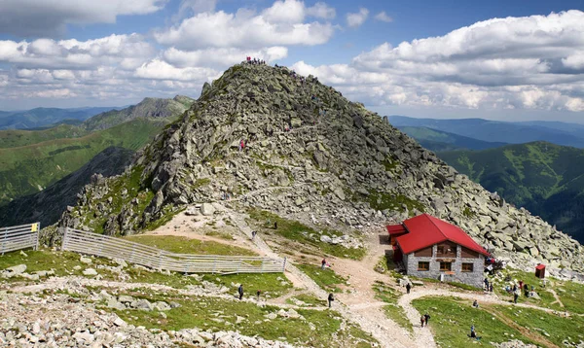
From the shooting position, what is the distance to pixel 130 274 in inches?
1441

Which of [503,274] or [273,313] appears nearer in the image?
[273,313]

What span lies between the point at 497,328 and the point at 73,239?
51583mm

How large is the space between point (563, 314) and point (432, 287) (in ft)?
66.4

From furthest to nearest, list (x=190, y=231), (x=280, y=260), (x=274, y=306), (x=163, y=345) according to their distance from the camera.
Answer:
(x=190, y=231) → (x=280, y=260) → (x=274, y=306) → (x=163, y=345)

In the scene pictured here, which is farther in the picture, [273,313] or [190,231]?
[190,231]

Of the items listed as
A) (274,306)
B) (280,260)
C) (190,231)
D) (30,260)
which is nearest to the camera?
(30,260)

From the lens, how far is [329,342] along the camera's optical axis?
32156 mm

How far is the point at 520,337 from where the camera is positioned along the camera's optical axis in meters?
45.4

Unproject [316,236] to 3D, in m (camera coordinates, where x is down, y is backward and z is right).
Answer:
(12.92, -76.06, 5.11)

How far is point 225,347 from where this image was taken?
23.5m

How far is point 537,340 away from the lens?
46.9 m

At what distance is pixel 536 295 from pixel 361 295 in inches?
1463

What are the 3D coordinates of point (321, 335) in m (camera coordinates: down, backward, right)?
(14.50, -33.06, 2.66)

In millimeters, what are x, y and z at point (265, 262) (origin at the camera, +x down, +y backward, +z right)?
(12560, -52125, -3775)

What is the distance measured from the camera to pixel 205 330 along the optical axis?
25484 millimetres

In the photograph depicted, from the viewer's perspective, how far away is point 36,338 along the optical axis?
18188 millimetres

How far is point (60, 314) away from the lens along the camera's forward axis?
21.6m

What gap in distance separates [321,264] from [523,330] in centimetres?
2916

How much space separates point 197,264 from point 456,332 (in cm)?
3170

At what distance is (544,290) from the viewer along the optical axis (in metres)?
70.2

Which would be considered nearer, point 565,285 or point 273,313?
point 273,313

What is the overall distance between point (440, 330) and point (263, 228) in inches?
1528
